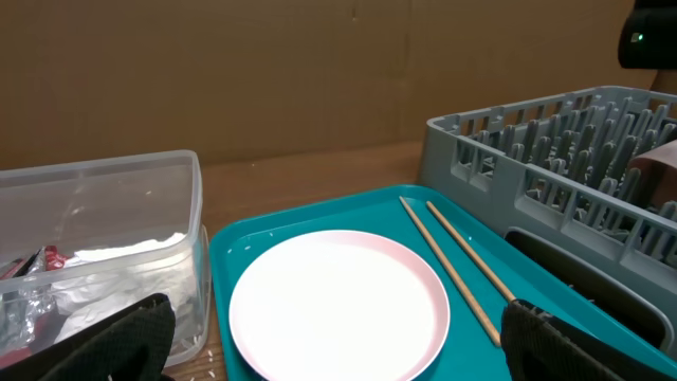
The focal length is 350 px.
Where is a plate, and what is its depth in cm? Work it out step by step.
Position in the image: (340, 313)
Edges: (230, 305), (449, 305)
Apparent size = 449 - 230 = 219 px
Actual size ≈ 18.5 cm
Depth = focal length · actual size / apparent size = 350 · 18.5 / 219 = 29.6 cm
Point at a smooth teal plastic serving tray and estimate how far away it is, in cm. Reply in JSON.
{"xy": [370, 212], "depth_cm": 45.1}
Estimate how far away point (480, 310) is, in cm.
30.8
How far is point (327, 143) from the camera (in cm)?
63.1
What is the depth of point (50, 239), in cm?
35.5
